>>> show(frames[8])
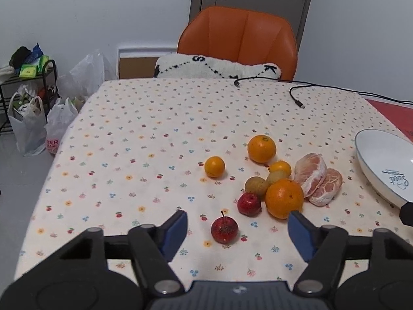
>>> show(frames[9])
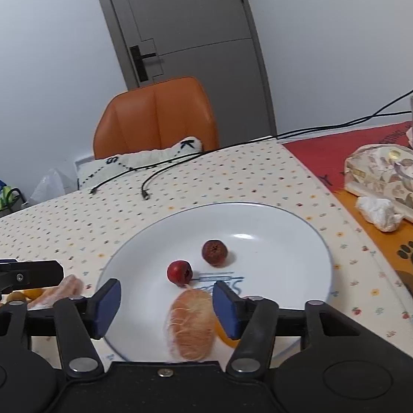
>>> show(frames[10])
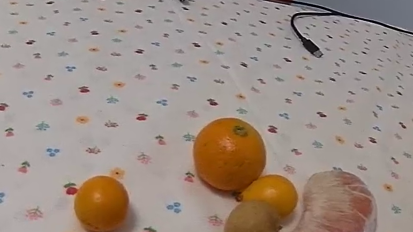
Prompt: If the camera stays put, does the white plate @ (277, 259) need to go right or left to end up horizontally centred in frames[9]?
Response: left

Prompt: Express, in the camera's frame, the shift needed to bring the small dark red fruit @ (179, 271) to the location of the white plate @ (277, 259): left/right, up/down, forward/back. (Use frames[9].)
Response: right by 3.7 in, up by 0.4 in, back by 0.5 in

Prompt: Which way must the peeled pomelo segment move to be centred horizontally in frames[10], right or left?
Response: left

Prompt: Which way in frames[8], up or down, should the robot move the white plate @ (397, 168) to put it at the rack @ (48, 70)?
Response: up

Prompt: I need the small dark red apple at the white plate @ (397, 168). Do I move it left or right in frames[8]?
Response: right

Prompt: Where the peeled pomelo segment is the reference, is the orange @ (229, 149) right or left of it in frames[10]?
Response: left

